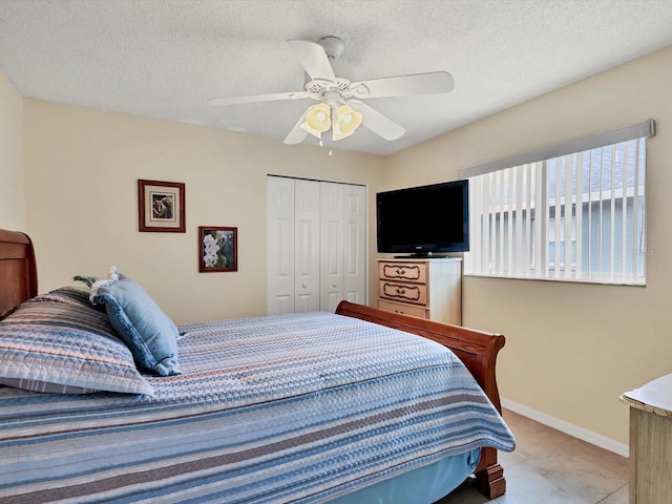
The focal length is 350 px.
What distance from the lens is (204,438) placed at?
3.72 feet

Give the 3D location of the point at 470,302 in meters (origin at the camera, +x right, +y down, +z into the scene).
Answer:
(1.27, 0.48, 3.25)

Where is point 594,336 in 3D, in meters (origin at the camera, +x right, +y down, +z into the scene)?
(1.76, 0.57, 2.36)

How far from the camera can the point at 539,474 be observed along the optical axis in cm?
201

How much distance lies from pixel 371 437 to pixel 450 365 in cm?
55

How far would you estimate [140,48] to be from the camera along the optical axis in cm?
202

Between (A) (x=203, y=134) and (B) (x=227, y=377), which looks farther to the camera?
(A) (x=203, y=134)

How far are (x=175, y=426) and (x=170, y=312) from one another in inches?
89.2

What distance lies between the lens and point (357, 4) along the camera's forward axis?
1.64m

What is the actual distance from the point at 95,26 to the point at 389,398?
2368mm

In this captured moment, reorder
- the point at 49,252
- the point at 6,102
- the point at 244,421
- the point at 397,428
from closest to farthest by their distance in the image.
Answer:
the point at 244,421, the point at 397,428, the point at 6,102, the point at 49,252

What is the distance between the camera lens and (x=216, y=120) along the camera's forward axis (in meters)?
3.12

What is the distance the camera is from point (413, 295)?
10.5 feet

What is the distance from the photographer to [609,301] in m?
2.28

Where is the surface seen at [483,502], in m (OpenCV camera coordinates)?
(0.76, 1.28, 1.78)

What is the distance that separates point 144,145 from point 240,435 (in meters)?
2.77

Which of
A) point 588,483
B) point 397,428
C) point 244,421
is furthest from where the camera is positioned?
point 588,483

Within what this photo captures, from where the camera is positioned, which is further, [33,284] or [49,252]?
[49,252]

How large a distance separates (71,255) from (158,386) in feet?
7.27

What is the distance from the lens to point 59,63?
2.16 metres

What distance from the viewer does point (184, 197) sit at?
10.5 ft

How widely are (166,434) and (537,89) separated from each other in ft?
9.97

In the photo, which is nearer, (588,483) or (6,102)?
(588,483)
